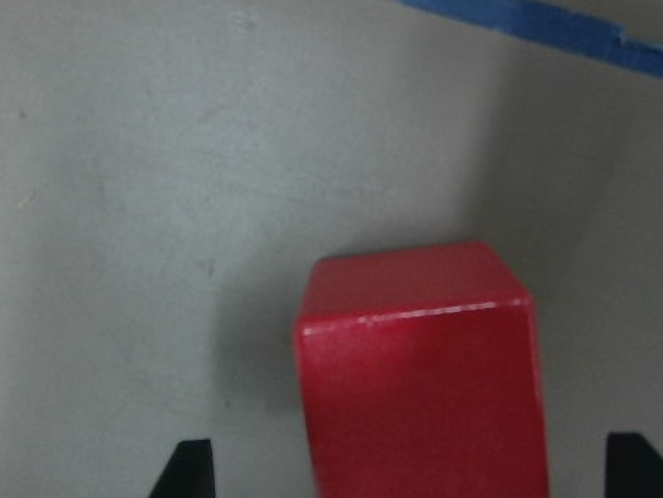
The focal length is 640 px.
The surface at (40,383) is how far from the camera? Around 188 mm
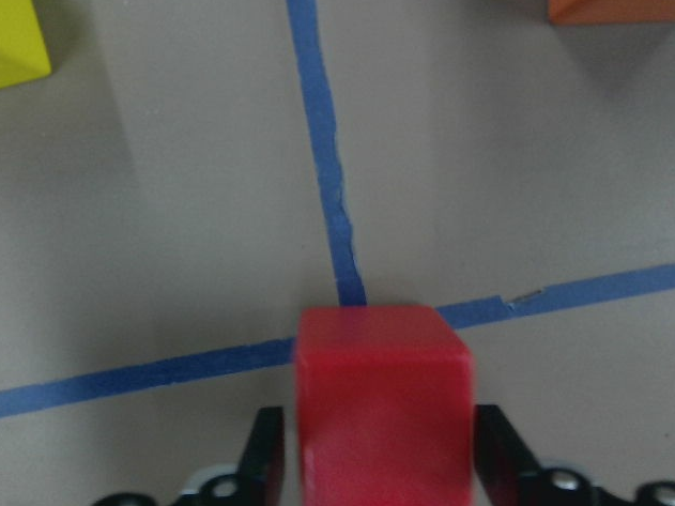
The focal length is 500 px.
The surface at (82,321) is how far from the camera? Around 180 mm
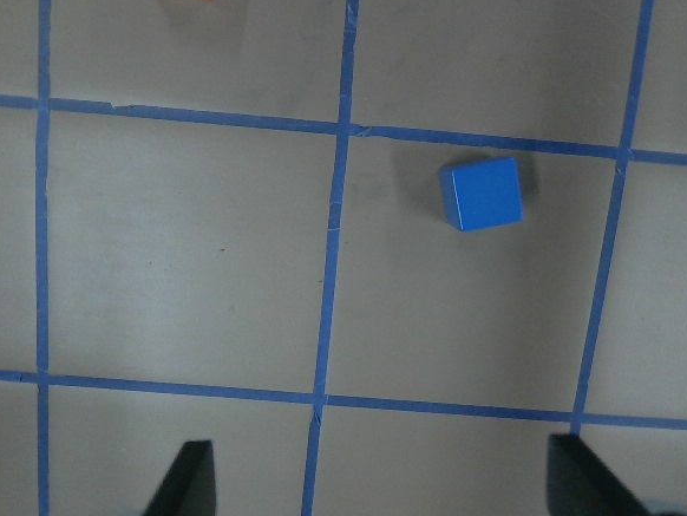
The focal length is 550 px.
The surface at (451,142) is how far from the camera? Around 457 mm
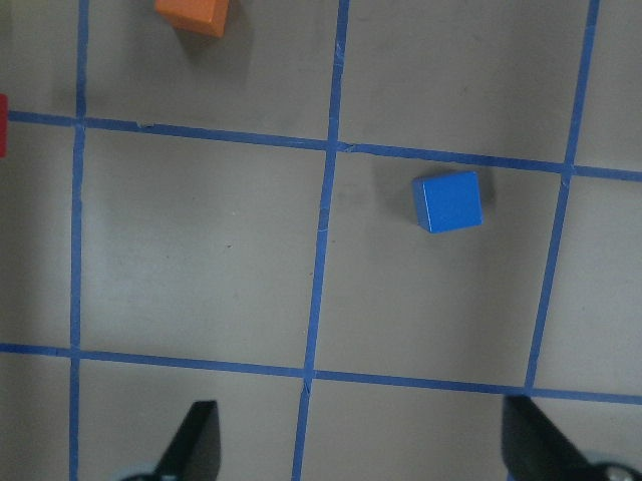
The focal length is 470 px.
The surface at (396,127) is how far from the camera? Around 457 mm
